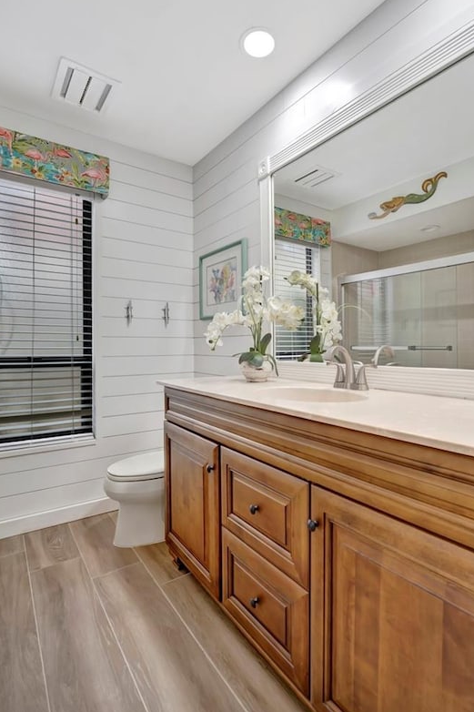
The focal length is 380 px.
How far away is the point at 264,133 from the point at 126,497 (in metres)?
2.18

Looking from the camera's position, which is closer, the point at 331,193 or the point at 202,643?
the point at 202,643

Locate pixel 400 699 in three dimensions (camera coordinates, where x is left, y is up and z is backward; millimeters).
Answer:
(-347, -721, -830)

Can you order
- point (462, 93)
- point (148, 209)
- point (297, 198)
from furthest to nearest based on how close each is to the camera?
1. point (148, 209)
2. point (297, 198)
3. point (462, 93)

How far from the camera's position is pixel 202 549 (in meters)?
1.62

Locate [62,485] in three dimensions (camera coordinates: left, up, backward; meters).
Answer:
(1.08, -0.80, -2.49)

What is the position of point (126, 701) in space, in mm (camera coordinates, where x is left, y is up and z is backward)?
(336, -1063, -1256)

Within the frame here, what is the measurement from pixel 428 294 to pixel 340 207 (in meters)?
0.62

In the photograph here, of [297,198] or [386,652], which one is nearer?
[386,652]

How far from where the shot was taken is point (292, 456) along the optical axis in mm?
1120

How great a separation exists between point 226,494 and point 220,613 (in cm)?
57

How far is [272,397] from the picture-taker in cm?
150

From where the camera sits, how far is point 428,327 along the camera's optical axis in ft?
4.61

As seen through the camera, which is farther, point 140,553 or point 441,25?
point 140,553

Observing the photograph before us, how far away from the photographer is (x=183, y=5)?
1551 mm

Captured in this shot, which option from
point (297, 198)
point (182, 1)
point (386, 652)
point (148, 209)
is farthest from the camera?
point (148, 209)

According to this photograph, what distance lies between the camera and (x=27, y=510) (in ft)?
7.82

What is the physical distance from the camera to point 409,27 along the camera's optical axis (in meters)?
1.38

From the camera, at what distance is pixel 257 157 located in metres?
2.24

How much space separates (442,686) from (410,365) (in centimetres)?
97

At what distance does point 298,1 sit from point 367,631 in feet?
7.12

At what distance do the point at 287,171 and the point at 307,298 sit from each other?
70 centimetres

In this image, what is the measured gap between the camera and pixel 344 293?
1.73 m
